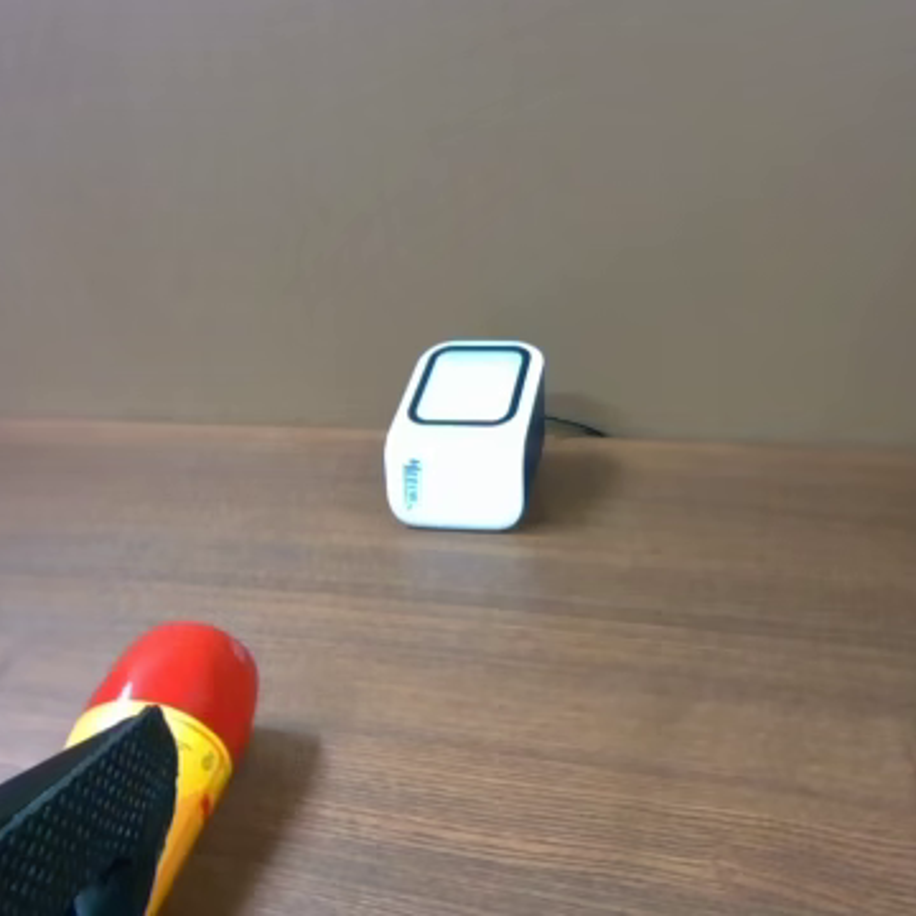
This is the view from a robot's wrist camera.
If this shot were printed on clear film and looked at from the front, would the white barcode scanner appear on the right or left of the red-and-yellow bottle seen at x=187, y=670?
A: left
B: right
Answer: B: right
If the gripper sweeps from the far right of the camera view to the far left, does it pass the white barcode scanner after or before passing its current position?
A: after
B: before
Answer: A: after
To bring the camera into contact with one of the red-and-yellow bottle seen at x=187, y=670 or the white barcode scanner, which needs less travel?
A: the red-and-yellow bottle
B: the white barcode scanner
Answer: A: the red-and-yellow bottle
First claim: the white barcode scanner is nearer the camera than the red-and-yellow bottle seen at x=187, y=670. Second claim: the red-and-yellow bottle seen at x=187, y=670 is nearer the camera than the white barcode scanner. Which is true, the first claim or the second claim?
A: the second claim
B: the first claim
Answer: A: the second claim
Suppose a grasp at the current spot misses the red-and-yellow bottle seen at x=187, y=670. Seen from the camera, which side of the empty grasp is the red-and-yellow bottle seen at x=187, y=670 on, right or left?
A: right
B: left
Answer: B: left
